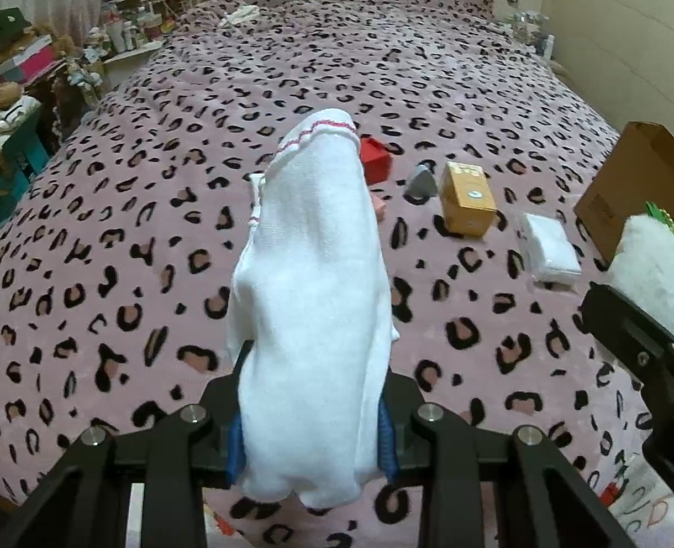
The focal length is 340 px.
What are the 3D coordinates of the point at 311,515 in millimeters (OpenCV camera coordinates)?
(-17, 200, 230)

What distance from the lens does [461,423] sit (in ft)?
0.248

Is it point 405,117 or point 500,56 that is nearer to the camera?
point 405,117

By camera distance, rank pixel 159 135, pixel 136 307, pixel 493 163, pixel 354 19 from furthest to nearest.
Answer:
1. pixel 354 19
2. pixel 159 135
3. pixel 493 163
4. pixel 136 307

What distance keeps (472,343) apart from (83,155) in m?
0.663

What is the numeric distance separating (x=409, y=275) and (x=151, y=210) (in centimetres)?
32.5

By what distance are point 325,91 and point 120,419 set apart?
0.606 metres

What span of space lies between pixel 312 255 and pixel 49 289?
0.416m

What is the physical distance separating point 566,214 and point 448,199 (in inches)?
7.78

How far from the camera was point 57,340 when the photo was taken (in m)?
0.282

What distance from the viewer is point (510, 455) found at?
66 millimetres

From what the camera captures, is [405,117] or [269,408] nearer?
[269,408]

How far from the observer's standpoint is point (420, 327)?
1.036 ft

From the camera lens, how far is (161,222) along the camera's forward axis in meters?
0.375

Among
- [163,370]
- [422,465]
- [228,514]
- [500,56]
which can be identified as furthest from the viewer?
[500,56]

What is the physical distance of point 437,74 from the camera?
26.31 inches

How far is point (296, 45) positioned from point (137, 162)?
62.2 centimetres

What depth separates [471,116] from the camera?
1.754 ft

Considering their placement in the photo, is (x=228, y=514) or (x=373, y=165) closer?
(x=228, y=514)

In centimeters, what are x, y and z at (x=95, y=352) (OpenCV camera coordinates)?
(-25.0, 8.6, 28.2)

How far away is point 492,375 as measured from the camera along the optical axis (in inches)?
11.33

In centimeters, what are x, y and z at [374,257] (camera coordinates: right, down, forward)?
(1.0, -0.4, 9.3)

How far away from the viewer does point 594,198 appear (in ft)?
1.151
